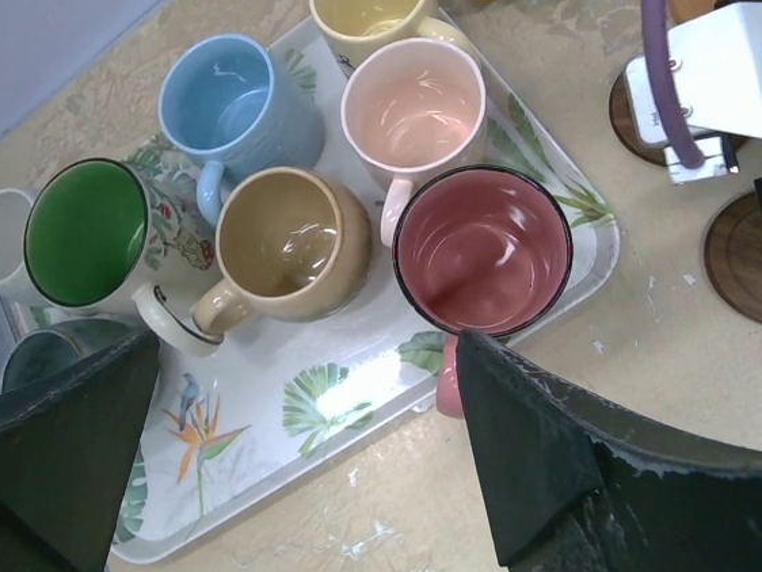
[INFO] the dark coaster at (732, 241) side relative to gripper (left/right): right
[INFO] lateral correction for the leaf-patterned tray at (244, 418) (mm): left by 60
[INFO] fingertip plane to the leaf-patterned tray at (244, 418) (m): 0.098
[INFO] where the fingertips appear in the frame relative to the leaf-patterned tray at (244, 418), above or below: above
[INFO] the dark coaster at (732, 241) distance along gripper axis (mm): 145
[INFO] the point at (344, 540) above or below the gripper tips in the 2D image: below
